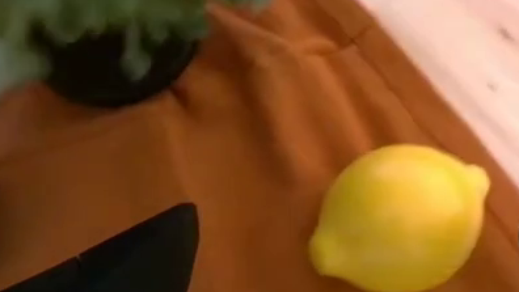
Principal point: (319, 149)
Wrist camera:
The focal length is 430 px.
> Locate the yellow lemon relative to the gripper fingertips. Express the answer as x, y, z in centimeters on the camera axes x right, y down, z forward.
[1.3, 0.0, 0.8]
